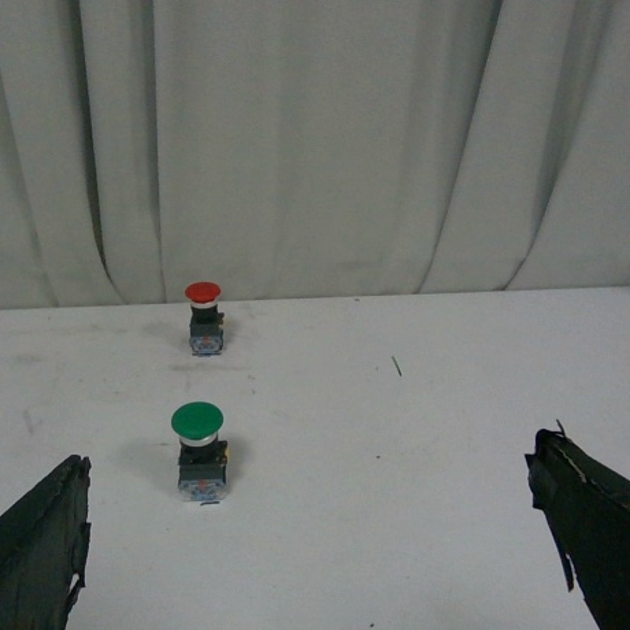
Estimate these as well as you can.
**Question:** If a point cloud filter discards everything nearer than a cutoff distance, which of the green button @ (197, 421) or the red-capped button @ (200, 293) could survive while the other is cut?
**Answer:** The red-capped button

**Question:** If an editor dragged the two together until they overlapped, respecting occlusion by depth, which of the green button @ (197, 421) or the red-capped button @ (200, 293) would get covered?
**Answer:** The red-capped button

